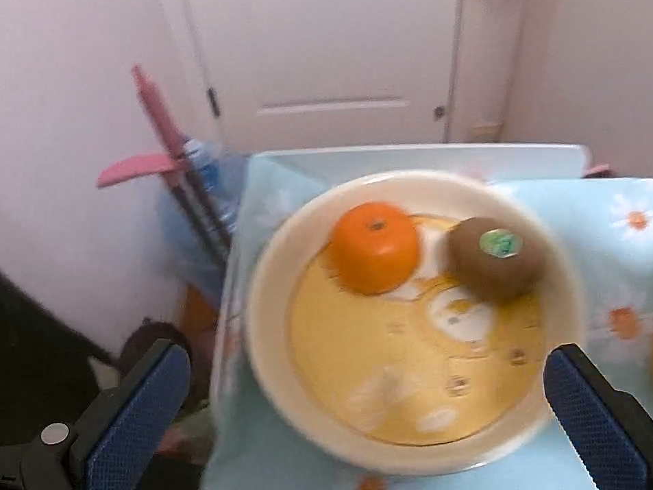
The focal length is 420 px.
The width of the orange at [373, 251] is 5.5 centimeters.
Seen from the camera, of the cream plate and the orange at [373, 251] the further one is the cream plate.
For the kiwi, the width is 6.2 centimeters.
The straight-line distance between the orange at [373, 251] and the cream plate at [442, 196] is 8.2 centimeters.
